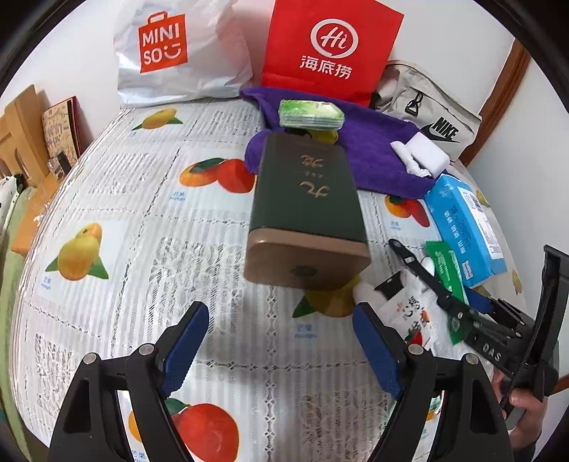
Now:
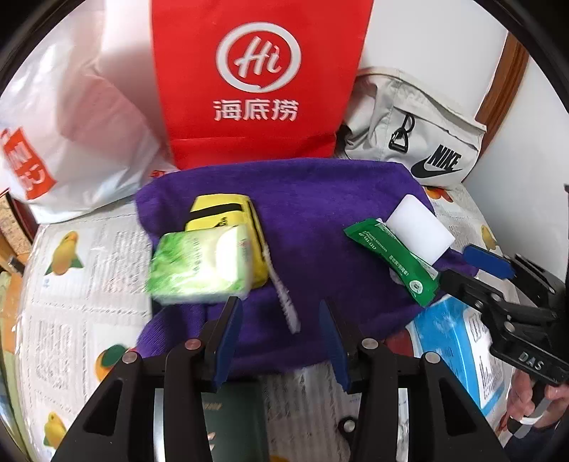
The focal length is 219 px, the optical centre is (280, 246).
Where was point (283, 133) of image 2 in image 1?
[339, 86]
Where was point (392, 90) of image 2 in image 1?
[409, 76]
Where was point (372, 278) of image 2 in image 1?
[395, 168]
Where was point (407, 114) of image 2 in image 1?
[418, 92]
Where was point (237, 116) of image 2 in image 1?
[313, 68]
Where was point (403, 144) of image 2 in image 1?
[414, 110]
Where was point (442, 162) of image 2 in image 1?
[443, 130]
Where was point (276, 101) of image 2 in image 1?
[339, 65]
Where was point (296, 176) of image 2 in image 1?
[345, 111]
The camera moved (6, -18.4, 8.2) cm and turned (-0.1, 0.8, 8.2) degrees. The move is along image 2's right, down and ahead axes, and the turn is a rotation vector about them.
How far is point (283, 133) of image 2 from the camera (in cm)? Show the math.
Same point in image 1: (339, 86)
Lens distortion: too large to triangulate
Depth by eye ≈ 24.7 cm
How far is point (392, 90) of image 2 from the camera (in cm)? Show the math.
Same point in image 1: (409, 76)
Lens distortion: too large to triangulate
Depth by eye ≈ 21.7 cm
